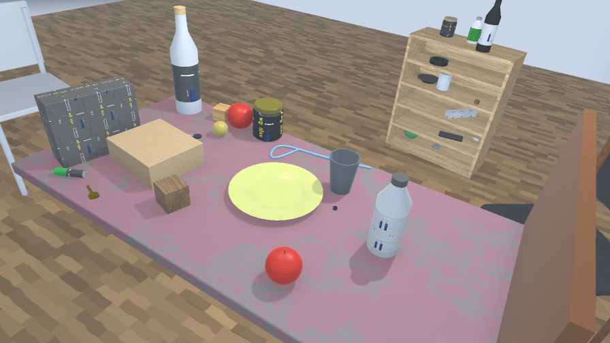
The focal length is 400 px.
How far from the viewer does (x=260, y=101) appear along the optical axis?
43.41 inches

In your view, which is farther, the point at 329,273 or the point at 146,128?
the point at 146,128

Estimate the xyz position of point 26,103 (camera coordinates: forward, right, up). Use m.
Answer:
(1.995, -1.384, 0.336)

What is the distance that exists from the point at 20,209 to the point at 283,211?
1.814m

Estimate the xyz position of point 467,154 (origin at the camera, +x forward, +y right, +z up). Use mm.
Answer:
(2523, 1019, 109)

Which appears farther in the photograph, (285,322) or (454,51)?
(454,51)

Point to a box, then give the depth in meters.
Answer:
[87, 118], 0.932 meters

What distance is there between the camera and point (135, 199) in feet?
2.881

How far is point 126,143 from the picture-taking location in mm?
943

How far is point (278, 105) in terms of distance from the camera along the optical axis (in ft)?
3.566

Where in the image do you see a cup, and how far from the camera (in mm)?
(342, 172), 902 mm

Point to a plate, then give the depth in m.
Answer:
[275, 191], 0.934 m

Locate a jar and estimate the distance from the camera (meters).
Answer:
(267, 119), 1.076 meters

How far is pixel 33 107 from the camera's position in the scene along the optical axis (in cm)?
197.3

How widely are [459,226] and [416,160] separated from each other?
6.183ft

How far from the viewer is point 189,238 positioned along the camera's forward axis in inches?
31.33

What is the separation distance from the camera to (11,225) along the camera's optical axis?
76.38 inches

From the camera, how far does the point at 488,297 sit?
2.407ft

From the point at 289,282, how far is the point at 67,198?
0.530 metres

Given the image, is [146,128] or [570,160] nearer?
[570,160]

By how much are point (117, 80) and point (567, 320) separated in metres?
1.000
